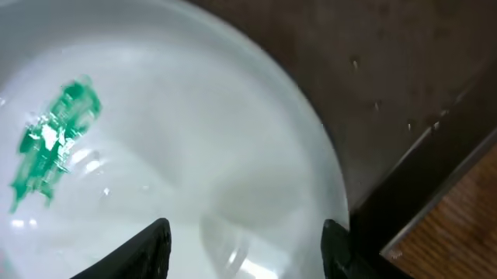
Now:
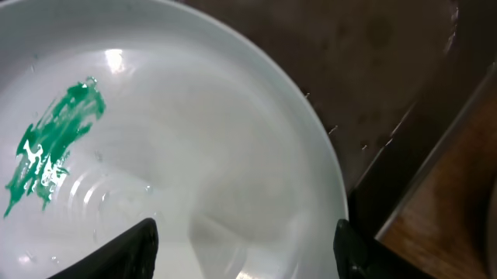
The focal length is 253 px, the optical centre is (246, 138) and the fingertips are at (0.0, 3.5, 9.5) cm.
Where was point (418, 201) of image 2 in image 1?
[457, 189]
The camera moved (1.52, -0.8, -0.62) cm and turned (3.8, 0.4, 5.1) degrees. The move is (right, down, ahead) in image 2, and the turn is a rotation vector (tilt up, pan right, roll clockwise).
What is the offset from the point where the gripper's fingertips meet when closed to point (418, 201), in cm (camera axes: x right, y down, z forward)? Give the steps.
Same point in image 1: (457, 189)
Lens distortion: small
Without the rotation = (457, 189) rotated by (-3.8, -0.4, -5.1) degrees = (461, 187)
Disparity in x = 461 - 418 = 43 px
Pixels from centre = 461 - 246 = 215 px
Depth = (focal length * move right - pixels from centre * move ahead) / disparity = (253 * 1.52 - 215 * (-0.62)) / 43 = (384.56 - (-133.3)) / 43 = 517.86 / 43 = 12.0 cm
Right of the camera = (x - centre x) * depth / focal length = (418 - 246) * 12.0 / 253 = 8.2 cm
Down from the camera = (y - centre y) * depth / focal length = (201 - 138) * 12.0 / 253 = 3.0 cm
Offset = (right, down, depth) - fingertips = (8.2, 3.0, 12.0) - (0.0, 3.5, 9.5) = (8.2, -0.5, 2.5) cm
Would closing now pinch that exact spot? no
